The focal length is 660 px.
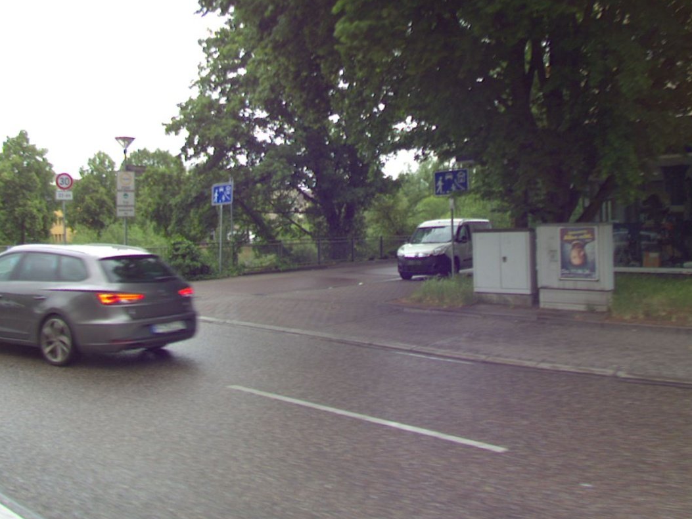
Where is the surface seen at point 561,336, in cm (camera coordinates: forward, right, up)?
(1009, 315, -108)

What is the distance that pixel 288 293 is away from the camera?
660 inches

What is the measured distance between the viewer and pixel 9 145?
6938 cm

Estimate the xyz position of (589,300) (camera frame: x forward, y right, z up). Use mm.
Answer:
(11513, 4060, -657)

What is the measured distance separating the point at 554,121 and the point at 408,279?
8.54 metres

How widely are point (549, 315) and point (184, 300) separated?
6686 mm

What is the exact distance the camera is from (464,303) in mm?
12494

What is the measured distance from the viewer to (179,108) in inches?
1042

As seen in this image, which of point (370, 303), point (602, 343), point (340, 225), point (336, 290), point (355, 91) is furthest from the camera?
point (340, 225)

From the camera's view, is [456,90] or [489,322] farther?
[456,90]

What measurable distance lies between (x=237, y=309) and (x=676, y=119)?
7.67m

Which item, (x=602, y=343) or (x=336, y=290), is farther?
(x=336, y=290)

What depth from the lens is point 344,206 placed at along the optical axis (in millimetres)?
29932

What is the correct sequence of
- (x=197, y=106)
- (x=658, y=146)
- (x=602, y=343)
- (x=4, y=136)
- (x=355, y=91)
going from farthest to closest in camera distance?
1. (x=4, y=136)
2. (x=197, y=106)
3. (x=355, y=91)
4. (x=658, y=146)
5. (x=602, y=343)

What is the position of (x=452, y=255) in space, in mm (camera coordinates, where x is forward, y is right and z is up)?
(19799, 3099, 142)

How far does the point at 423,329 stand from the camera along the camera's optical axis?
10.8 metres

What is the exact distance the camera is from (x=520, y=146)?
37.5 ft

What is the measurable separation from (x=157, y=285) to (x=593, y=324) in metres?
7.02

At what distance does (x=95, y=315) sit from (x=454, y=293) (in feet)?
25.3

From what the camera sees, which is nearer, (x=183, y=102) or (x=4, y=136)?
(x=183, y=102)

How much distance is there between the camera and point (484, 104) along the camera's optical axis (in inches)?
446

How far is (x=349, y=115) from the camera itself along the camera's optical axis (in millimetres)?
17689

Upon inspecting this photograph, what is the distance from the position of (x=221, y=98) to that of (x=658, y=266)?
1686 cm
